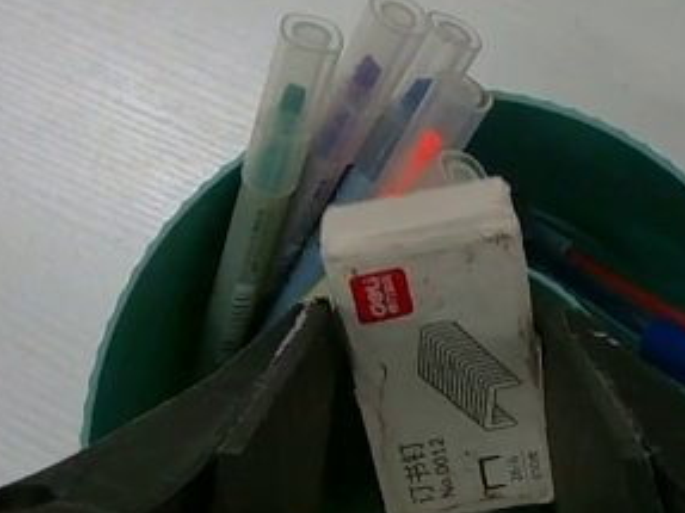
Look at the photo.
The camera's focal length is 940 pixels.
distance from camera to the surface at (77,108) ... 31.5 cm.
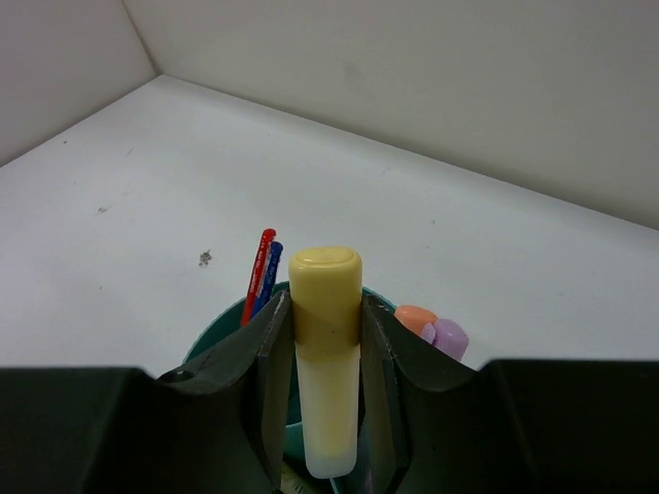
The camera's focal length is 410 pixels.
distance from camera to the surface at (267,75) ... 59.8 cm.
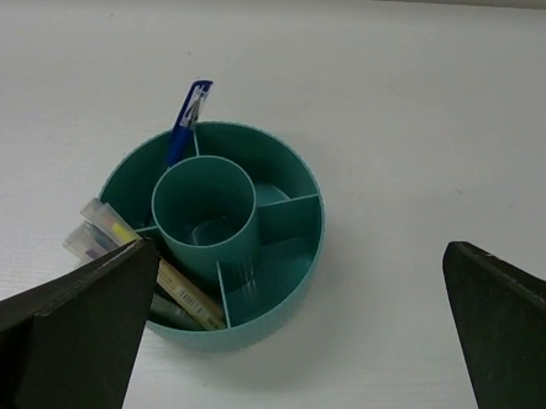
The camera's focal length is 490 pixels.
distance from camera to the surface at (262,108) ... 46.5 cm.
